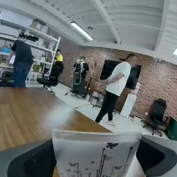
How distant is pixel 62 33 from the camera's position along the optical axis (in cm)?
329.3

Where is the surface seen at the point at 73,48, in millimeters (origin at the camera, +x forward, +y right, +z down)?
(4691, -907, -2405)

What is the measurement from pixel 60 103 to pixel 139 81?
301.4cm

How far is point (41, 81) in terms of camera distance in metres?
2.16

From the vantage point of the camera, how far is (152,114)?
6.748 feet

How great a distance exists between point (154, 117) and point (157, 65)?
189.6 centimetres

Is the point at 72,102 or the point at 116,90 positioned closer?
the point at 116,90

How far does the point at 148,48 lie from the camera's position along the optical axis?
8.384 feet

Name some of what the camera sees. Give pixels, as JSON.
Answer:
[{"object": "butterfly card", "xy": [94, 172]}]

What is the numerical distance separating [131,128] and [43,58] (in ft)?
11.35

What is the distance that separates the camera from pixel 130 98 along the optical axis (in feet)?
8.40

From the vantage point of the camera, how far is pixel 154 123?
2045mm

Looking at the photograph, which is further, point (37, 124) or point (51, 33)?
point (51, 33)

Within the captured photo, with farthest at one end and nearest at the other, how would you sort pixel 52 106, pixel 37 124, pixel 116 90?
1. pixel 116 90
2. pixel 52 106
3. pixel 37 124

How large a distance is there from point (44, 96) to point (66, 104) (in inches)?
7.59

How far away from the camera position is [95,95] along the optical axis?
314.3 centimetres

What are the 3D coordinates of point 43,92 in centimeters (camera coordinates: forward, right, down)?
(71.4, -41.5, 2.7)

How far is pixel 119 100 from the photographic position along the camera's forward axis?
3.11 meters
